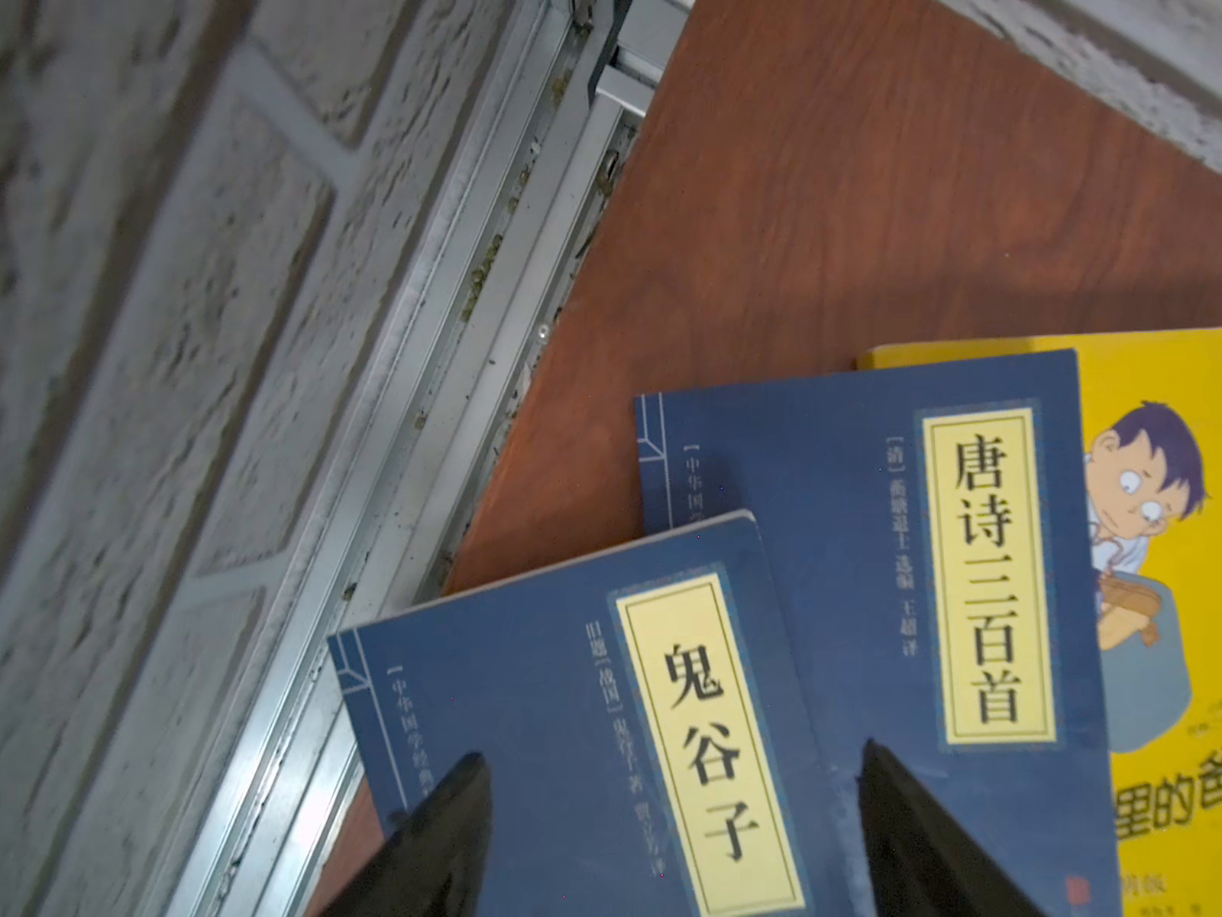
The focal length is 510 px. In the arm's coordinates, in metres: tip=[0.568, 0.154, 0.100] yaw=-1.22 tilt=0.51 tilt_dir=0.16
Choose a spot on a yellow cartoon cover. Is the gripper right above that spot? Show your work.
Yellow cartoon cover: at (1211, 604)
Spot straight below the gripper: (663, 666)
Gap right in the image ≈ 0.178 m
Gap up in the image ≈ 0.010 m
Image right, in the arm's axes = (cos(yaw), sin(yaw)) = (cos(-1.22), sin(-1.22)) = (0.344, -0.939)
Image up, in the arm's axes = (-sin(yaw), cos(yaw)) = (0.939, 0.344)
Move = gap right × image right + gap up × image up = 0.178 × (0.344, -0.939) + 0.010 × (0.939, 0.344) = (0.071, -0.164) m
Target = tip + move = (0.568, 0.154) + (0.071, -0.164) = (0.639, -0.010) m
Length of the move = √(0.071² + (-0.164)²) = 0.179 m
Lined up (within 0.02 m)? 0.179 ≥ 0.02, so no
